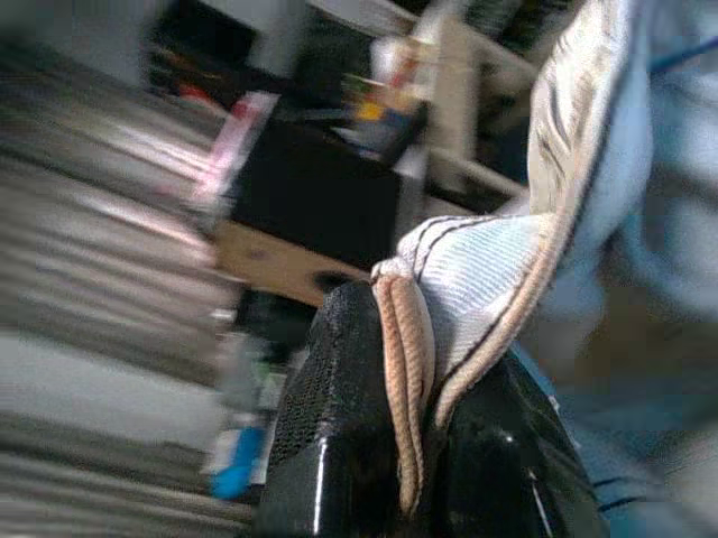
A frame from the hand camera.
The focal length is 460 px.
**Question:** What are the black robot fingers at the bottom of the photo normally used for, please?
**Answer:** Gripping and holding objects

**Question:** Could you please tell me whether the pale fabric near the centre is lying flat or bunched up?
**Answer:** Bunched up

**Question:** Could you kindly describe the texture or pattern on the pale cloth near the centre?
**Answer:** Fine ribbed lines

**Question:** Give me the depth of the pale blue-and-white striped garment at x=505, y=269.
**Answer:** approximately 6.8 cm

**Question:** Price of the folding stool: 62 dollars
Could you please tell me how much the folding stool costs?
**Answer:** The folding stool costs 62 dollars.

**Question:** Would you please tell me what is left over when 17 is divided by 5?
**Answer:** The remainder is 2 when 17 is divided by 5.

